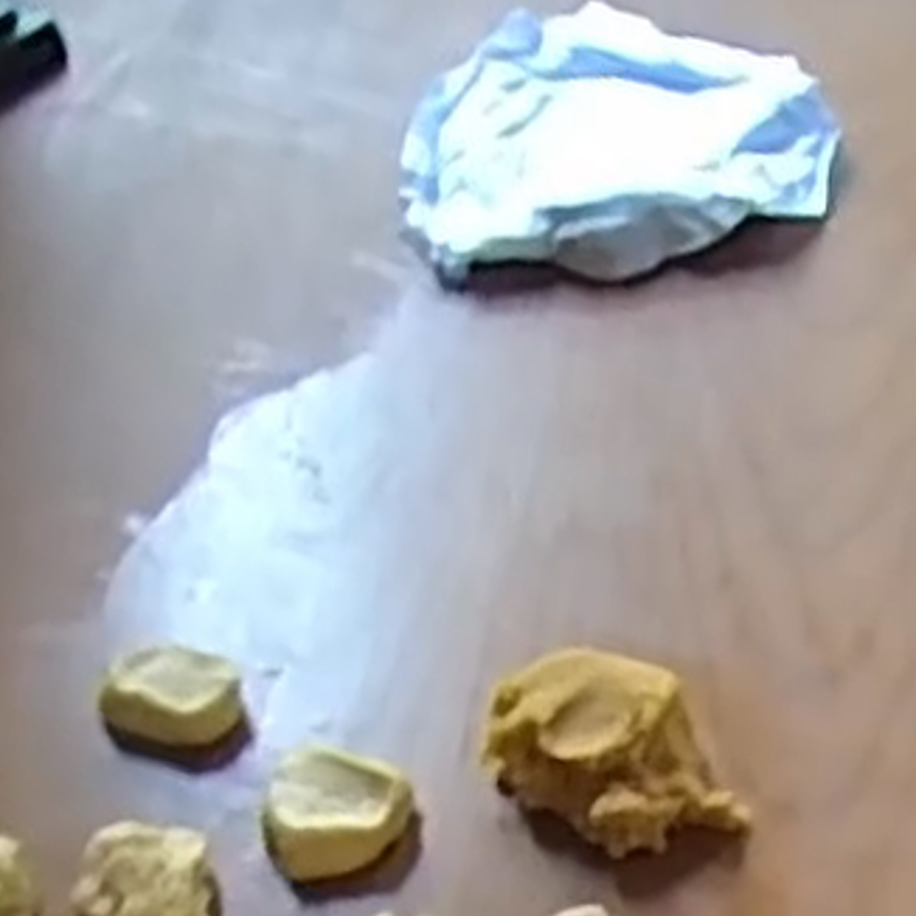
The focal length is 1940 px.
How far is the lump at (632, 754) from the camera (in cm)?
64.3
